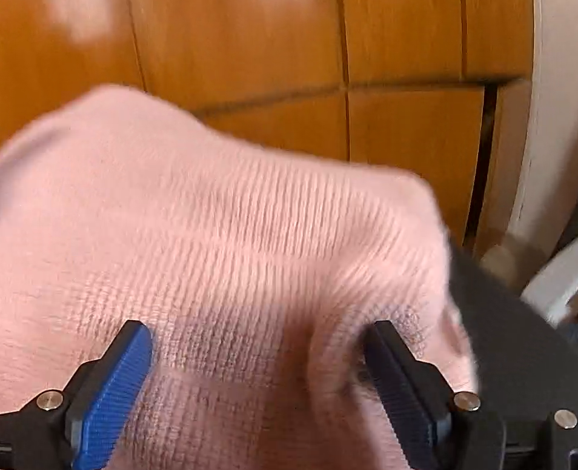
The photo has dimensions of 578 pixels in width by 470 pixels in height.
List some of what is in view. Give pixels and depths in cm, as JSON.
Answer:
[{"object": "pink knit sweater", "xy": [192, 261], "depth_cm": 13.1}]

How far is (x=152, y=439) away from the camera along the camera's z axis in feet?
0.32

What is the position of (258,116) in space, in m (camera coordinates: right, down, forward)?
(-0.059, -0.234, 0.712)

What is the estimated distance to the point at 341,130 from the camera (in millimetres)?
796

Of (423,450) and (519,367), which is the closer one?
(423,450)

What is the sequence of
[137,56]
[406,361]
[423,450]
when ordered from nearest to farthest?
1. [423,450]
2. [406,361]
3. [137,56]

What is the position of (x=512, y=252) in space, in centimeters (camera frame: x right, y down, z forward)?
(88.5, 7.4, 128.5)

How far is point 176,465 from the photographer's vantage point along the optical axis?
93mm

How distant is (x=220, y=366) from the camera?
0.11m

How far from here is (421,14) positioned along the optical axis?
0.74 metres

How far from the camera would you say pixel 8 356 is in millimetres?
102

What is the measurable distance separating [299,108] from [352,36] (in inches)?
7.95

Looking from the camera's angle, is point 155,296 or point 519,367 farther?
point 519,367

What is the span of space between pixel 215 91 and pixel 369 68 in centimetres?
34.6

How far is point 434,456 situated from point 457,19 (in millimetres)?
1019

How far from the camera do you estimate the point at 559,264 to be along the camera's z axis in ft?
1.58

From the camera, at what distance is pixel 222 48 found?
2.039ft

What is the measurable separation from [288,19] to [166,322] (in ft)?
2.26
